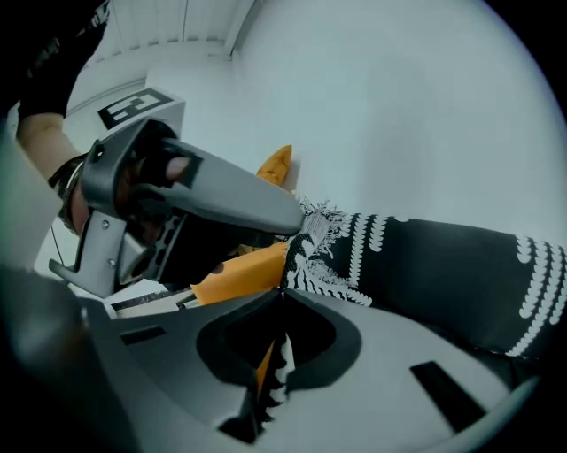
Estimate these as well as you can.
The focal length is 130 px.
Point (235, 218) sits 7 cm from the camera.
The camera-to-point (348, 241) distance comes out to 47 cm.
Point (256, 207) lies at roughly 7 cm from the camera.
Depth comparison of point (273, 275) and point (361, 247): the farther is point (273, 275).
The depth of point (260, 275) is 52 cm.
